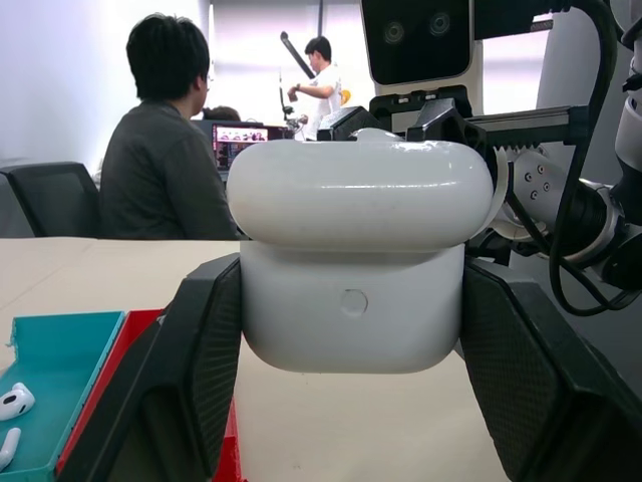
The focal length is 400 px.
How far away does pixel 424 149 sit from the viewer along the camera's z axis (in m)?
0.077

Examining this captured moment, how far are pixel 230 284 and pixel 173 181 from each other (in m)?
0.859

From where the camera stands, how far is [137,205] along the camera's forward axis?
2.992 feet

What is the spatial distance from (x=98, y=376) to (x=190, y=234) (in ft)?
2.125

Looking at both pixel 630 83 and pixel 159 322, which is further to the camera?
pixel 630 83

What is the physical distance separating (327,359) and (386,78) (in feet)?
0.407

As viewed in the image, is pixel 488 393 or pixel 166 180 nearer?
pixel 488 393

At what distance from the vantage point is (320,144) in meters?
0.081

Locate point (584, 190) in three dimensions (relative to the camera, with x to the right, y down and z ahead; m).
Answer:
(0.186, -0.037, 0.270)

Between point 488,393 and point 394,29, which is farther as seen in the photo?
point 394,29

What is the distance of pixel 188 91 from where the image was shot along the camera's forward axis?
944 millimetres

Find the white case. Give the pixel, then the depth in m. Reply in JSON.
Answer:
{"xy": [353, 263], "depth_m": 0.083}

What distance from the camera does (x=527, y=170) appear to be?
250mm

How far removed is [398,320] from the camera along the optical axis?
0.274 feet

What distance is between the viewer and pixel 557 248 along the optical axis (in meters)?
0.231

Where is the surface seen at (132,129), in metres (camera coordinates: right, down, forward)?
(-0.419, -0.261, 0.893)

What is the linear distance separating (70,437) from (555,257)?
0.308 m

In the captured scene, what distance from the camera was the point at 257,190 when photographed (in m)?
0.076
